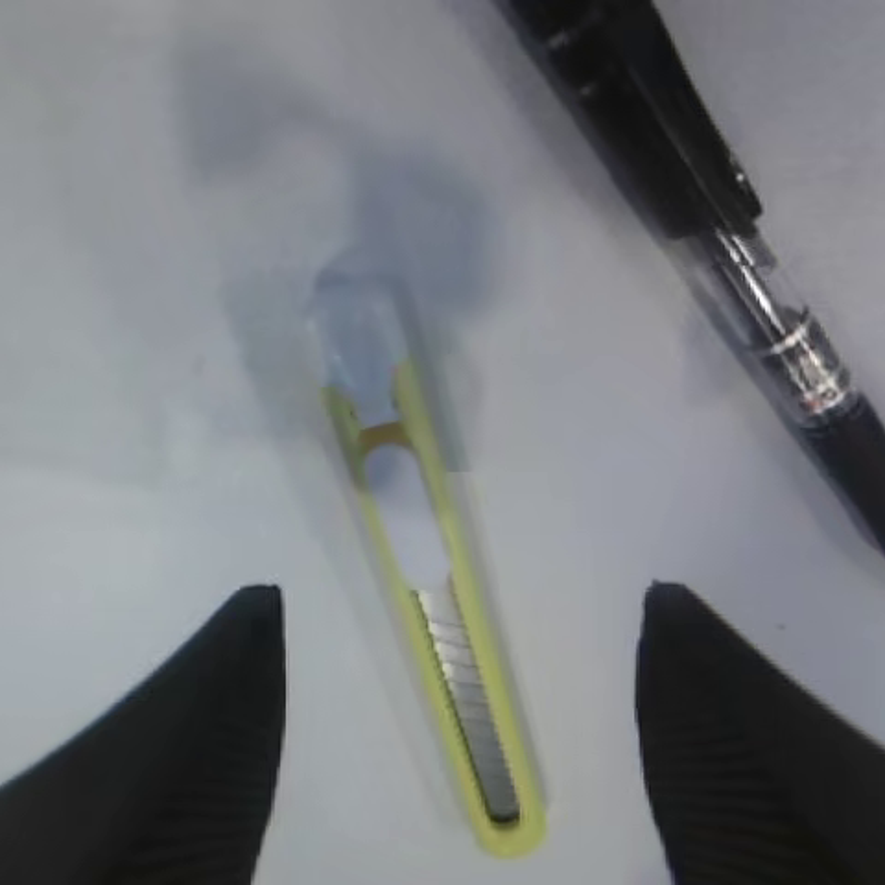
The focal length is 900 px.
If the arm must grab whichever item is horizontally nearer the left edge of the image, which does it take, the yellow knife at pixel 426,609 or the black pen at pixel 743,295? the yellow knife
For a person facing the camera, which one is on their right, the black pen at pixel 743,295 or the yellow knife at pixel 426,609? the yellow knife
